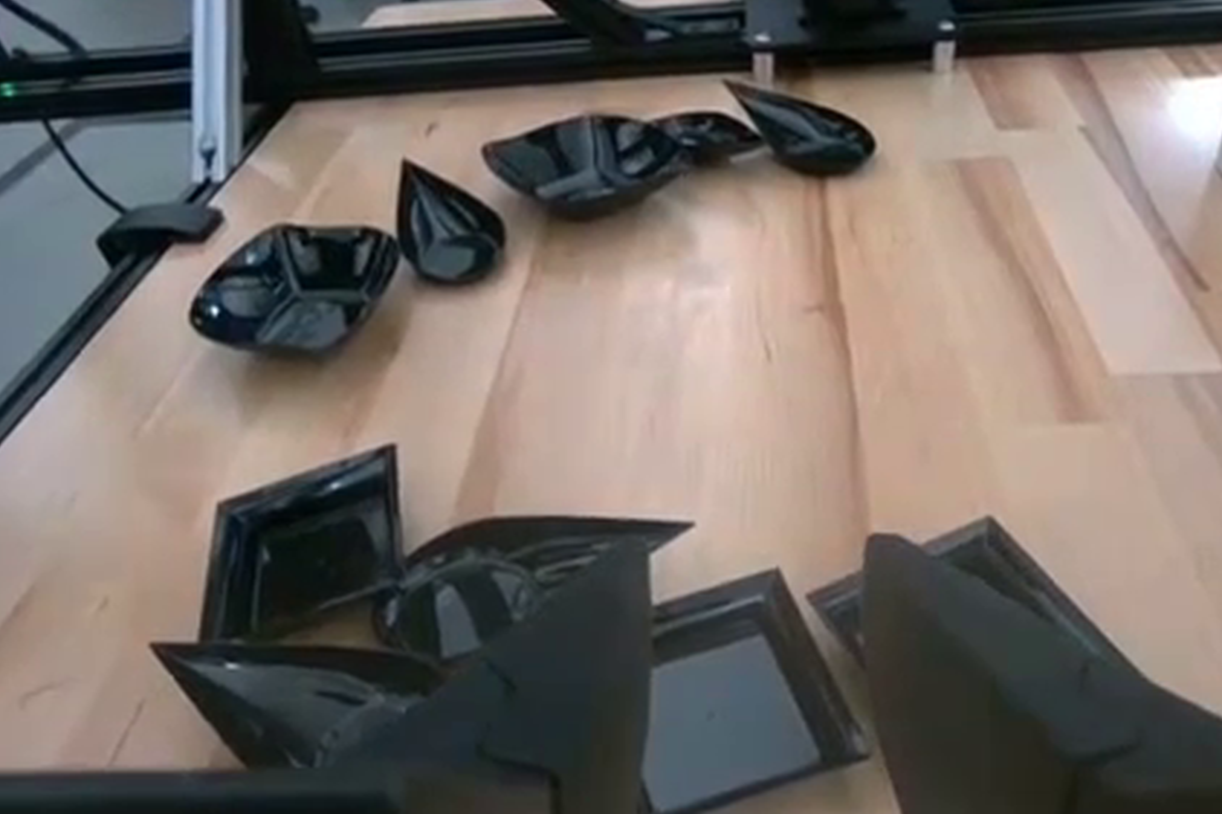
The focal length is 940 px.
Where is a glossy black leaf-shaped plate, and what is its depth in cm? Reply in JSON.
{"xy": [293, 291], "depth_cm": 40.2}
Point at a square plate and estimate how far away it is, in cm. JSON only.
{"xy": [751, 714], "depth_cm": 24.9}
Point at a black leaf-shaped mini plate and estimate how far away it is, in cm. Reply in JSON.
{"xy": [820, 143], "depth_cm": 47.7}
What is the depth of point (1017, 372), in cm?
35.0
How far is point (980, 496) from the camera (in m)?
0.31
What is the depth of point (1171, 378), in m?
0.34
